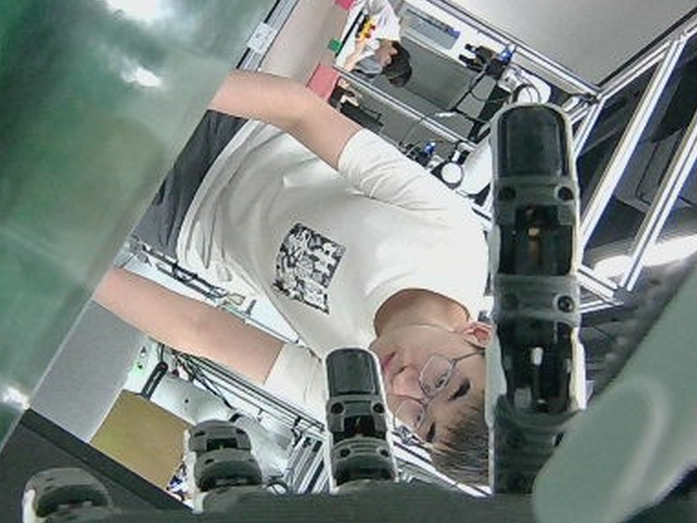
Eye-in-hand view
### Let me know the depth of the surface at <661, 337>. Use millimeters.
92 millimeters

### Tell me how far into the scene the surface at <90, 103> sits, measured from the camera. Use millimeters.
140 millimeters

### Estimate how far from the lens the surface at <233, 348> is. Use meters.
1.506 meters

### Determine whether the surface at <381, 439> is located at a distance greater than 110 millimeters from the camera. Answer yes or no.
yes

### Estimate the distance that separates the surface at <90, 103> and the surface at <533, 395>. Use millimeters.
112 millimeters

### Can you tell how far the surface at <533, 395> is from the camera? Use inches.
7.5 inches

